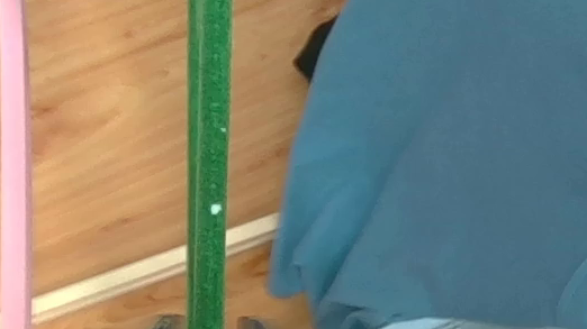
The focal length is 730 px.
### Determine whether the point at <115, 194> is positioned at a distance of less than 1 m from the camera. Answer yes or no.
yes

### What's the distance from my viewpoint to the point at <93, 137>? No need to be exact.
~0.62 m

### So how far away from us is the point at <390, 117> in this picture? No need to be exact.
~0.50 m

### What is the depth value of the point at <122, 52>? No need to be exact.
~0.66 m

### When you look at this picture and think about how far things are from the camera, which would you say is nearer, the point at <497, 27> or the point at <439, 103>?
the point at <497, 27>

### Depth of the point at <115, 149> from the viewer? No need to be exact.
~0.62 m

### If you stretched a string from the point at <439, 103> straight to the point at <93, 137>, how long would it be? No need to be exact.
~0.31 m

